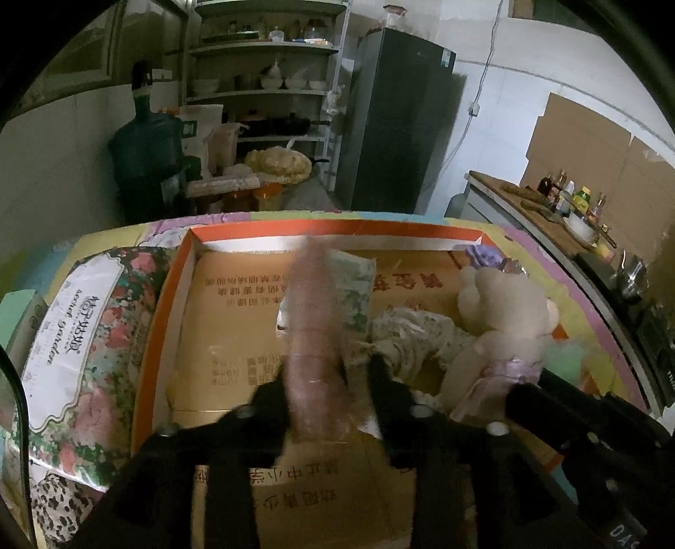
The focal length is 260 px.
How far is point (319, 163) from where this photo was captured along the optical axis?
70.36 inches

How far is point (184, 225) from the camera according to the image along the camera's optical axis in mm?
246

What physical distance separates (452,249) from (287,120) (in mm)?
1747

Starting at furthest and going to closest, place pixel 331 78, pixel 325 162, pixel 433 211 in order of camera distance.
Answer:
pixel 433 211
pixel 325 162
pixel 331 78

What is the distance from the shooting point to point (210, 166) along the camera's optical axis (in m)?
1.020

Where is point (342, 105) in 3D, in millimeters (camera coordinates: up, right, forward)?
(1367, 56, 1502)

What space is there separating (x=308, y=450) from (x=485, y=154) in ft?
6.273

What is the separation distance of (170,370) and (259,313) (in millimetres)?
72

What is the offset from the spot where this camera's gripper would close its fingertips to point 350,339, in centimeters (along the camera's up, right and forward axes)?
(1.1, 0.8, 0.7)

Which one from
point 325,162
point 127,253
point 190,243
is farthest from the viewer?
point 325,162

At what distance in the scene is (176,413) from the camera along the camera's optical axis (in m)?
0.113

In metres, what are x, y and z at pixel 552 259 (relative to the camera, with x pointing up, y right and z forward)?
(0.061, 0.378, 0.329)

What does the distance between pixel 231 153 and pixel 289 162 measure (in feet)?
1.185

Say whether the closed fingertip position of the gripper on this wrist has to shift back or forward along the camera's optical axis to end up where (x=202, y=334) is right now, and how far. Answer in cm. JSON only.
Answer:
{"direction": "forward", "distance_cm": 2.3}

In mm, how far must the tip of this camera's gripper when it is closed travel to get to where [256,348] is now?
54

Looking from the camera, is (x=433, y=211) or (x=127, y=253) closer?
(x=127, y=253)

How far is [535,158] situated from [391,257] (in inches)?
58.89

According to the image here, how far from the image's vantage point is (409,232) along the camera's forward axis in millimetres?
238

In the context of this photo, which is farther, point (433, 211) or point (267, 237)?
point (433, 211)

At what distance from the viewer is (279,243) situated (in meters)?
0.214

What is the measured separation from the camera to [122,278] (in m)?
0.107

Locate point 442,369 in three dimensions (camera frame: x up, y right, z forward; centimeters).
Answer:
(-4.4, 6.5, 14.2)

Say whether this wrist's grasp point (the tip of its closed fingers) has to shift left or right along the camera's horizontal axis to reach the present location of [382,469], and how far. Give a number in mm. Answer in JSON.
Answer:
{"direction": "right", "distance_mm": 25}

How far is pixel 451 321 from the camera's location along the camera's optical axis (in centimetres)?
15.4

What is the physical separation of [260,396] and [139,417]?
0.062 metres

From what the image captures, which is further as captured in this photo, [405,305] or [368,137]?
[368,137]

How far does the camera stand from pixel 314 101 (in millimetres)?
1554
